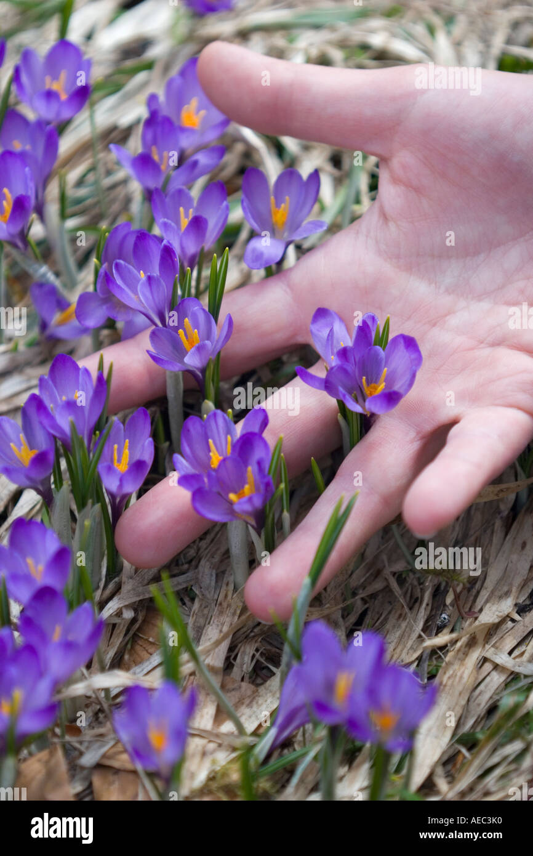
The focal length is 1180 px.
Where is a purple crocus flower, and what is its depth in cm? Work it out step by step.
Location: (126, 460)
Edges: (113, 524), (140, 407)
Size in pixels = sqrt((140 - 113)^2 + (524 - 407)^2) = 120 px
True size: about 3.3 cm
Distance = focal length * true size / size in pixels = 1180 * 3.3 / 120 = 32.5 cm
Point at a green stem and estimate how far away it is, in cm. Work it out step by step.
Location: (175, 406)
Edges: (175, 371), (176, 452)
Size in pixels = sqrt((176 - 175)^2 + (452 - 371)^2) = 81 px
True size: about 2.5 cm
Distance = focal length * true size / size in pixels = 1180 * 2.5 / 81 = 36.4 cm
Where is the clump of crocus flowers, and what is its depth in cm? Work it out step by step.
Location: (352, 690)
Edges: (288, 675), (429, 709)
Size in pixels = sqrt((429 - 288)^2 + (709 - 675)^2) = 145 px
True size: about 3.2 cm
Distance = focal length * true size / size in pixels = 1180 * 3.2 / 145 = 26.0 cm
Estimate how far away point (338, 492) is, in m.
0.33
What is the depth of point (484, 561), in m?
0.36
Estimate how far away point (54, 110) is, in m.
0.39
